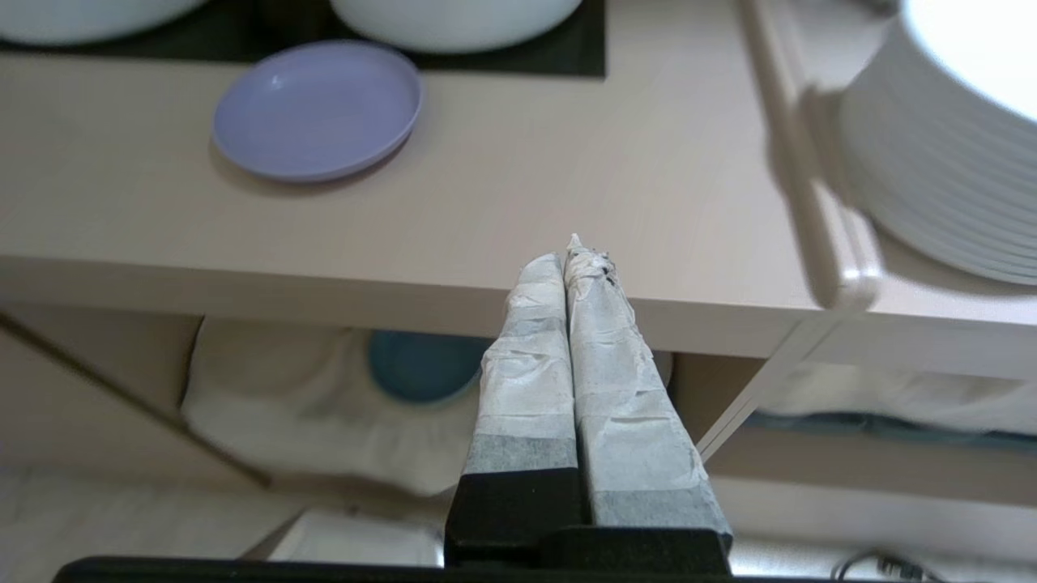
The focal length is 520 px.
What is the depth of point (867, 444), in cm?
79.9
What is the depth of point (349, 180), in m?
0.452
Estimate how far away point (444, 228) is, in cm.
42.1
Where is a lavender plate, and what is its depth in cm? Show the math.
Pixel: (318, 110)
Opposite edges: (215, 111), (418, 111)
Size in the image = 418 − 215 = 203 px
Actual size ≈ 18.7 cm
Depth = focal length × actual size ÷ size in the image = 520 × 18.7 ÷ 203 = 47.9 cm
